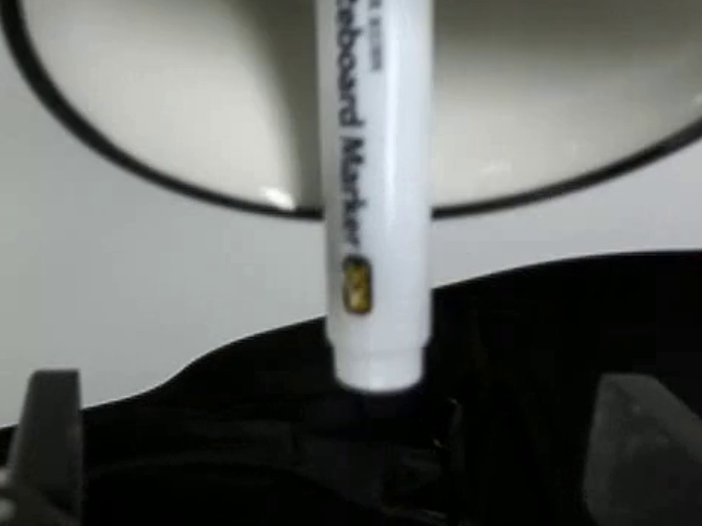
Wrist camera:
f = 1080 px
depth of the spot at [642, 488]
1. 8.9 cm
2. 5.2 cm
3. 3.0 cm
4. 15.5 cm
4.
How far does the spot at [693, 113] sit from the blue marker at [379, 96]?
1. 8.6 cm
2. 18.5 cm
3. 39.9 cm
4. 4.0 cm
4.
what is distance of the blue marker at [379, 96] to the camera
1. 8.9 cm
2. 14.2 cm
2.
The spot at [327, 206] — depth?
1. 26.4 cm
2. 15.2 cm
2.
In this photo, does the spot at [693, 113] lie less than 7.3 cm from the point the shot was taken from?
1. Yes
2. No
2.
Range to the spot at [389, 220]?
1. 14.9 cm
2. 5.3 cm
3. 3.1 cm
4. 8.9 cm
1.
